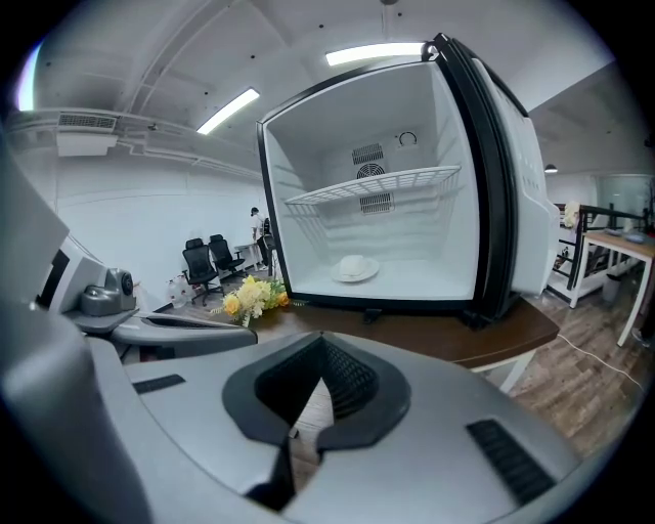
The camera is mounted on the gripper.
> The surface at (356, 217) or the surface at (216, 286), farther from camera?
The surface at (216, 286).
> Depth reading at the surface at (343, 243)? No need to be exact.
51cm.
> How far is the surface at (296, 282) from me, looking through this camera? No need to be exact.
38cm.
> farther from camera: the surface at (336, 307) or the surface at (391, 225)?
The surface at (391, 225).
> Can you tell how far the surface at (213, 298) is from the camera? No need to be exact.
262cm.
